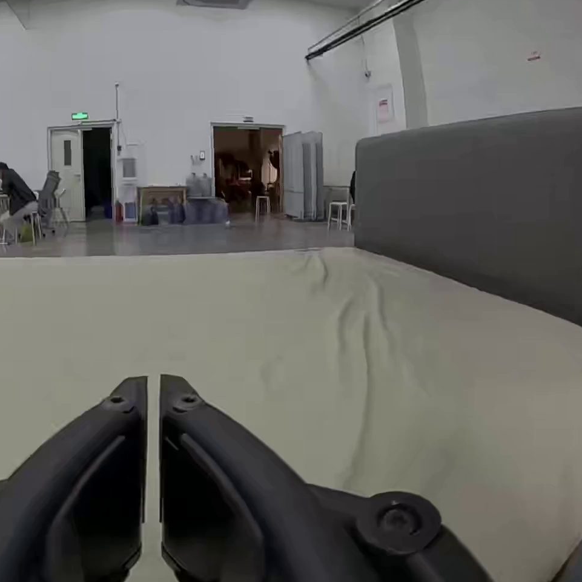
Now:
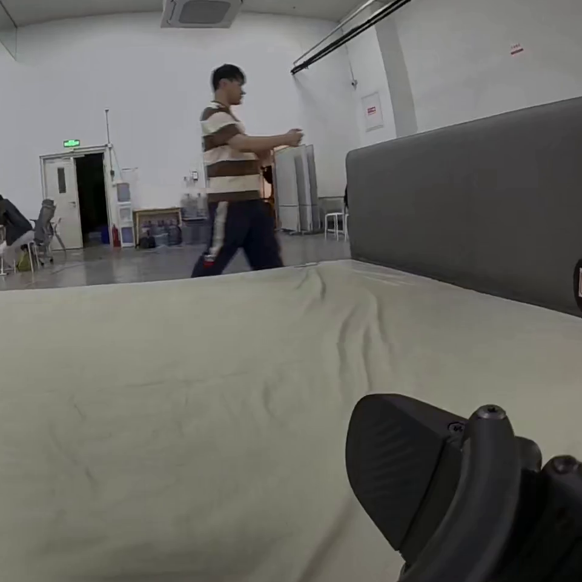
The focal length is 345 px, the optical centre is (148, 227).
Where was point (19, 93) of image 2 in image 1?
[29, 64]
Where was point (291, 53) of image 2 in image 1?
[306, 39]
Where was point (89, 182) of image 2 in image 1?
[95, 156]
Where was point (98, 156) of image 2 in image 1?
[105, 130]
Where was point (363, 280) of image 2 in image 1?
[365, 269]
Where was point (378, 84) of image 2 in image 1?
[392, 77]
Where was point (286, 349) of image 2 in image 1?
[286, 330]
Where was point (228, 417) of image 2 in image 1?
[226, 392]
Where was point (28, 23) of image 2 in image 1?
out of view
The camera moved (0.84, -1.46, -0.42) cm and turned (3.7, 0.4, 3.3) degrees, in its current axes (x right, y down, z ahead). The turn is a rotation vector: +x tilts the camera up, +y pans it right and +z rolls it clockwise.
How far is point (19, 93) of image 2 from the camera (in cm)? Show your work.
In image 1: (29, 64)
Lens distortion: too large to triangulate
Depth ≈ 686.8 cm
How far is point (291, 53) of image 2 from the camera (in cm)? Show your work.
In image 1: (306, 39)
Lens distortion: too large to triangulate
Depth ≈ 712.6 cm
